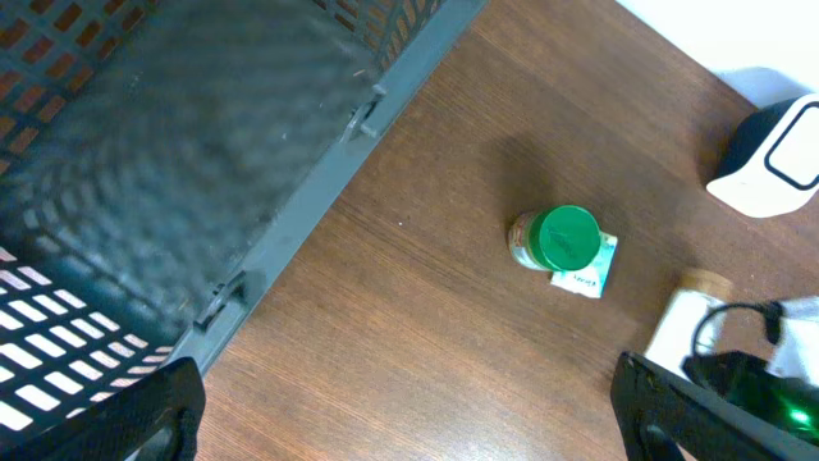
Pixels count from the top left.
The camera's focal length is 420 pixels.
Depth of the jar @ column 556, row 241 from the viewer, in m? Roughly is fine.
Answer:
0.41
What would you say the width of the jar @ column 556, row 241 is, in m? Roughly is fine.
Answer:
0.06
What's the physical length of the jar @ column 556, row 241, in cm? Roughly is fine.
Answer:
9
